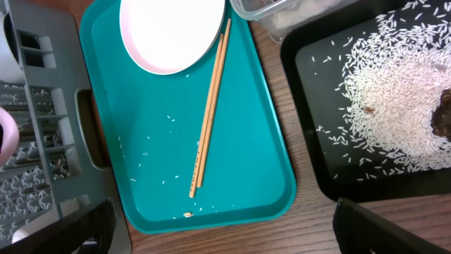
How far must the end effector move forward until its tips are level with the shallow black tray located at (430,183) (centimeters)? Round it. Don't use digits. Eleven centimetres
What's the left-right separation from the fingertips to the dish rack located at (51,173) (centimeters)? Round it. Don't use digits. Twenty-six centimetres left
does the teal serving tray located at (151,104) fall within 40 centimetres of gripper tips Yes
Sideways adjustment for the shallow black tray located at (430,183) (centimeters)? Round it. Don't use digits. Twenty centimetres right
